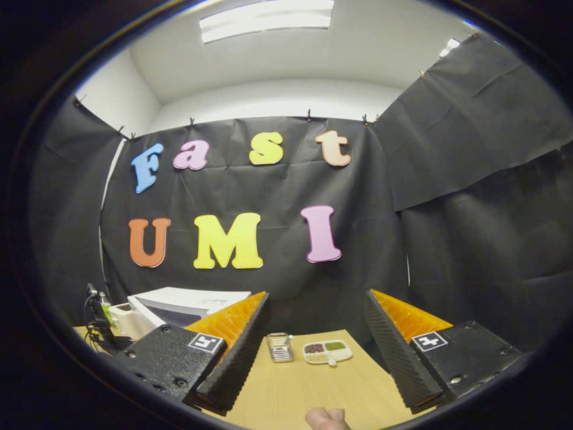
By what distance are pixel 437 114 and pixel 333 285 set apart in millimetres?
1063

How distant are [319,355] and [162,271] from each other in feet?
2.891

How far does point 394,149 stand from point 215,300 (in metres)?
1.213

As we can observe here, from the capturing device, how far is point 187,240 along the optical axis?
2.916 ft

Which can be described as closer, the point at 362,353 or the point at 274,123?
the point at 362,353

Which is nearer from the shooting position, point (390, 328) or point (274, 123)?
point (390, 328)

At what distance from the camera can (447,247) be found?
58.2 cm

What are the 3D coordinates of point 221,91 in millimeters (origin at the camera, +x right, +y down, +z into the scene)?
(-664, -1325, 1397)

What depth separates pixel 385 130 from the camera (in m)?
0.972

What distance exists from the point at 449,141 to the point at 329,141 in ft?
2.216

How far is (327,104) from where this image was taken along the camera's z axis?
1.260 meters

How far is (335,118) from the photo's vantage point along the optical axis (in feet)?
3.634

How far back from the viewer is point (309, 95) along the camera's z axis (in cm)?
127.8

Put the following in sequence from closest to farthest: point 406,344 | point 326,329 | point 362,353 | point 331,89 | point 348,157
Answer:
1. point 406,344
2. point 362,353
3. point 326,329
4. point 348,157
5. point 331,89

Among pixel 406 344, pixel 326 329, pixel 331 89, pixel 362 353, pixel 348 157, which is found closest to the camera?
pixel 406 344

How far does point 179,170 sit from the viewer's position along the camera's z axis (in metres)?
0.985

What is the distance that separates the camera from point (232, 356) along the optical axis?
64mm

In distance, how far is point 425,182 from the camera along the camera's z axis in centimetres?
69.9

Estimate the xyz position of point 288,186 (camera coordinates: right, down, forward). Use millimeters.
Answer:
(9, -167, 967)

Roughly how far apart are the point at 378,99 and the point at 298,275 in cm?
181.9

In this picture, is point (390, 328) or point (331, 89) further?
point (331, 89)

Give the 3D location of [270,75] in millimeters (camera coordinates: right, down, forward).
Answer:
(-226, -1597, 1449)

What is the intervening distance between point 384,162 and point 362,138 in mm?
216
